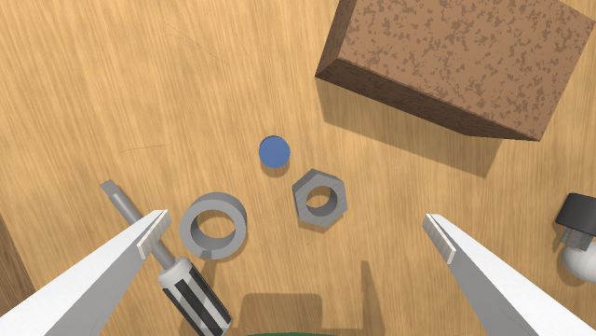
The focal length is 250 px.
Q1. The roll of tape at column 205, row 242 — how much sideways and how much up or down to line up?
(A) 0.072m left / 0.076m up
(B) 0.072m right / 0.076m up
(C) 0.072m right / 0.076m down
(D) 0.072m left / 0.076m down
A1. (D) 0.072m left / 0.076m down

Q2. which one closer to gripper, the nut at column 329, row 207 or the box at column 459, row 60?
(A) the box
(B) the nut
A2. (B) the nut

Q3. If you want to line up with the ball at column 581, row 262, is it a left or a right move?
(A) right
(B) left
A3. (A) right

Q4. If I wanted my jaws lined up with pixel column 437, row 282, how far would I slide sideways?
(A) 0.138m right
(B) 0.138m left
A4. (A) 0.138m right

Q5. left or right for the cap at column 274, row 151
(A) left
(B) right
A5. (A) left

